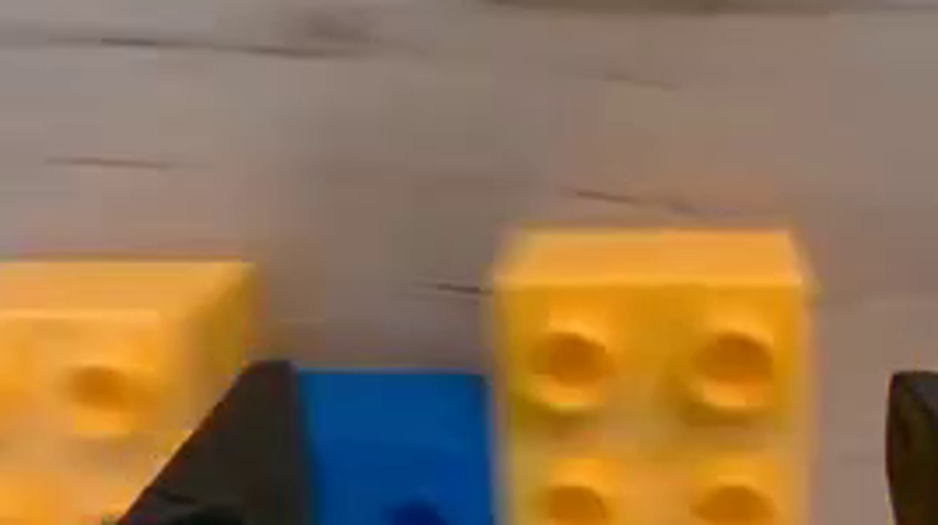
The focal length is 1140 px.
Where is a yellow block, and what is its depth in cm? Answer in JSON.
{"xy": [656, 432], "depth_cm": 11.2}
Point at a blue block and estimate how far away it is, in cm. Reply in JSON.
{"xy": [400, 425], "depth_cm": 12.2}
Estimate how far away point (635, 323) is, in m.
0.109
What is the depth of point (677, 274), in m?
0.112
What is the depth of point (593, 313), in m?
0.109
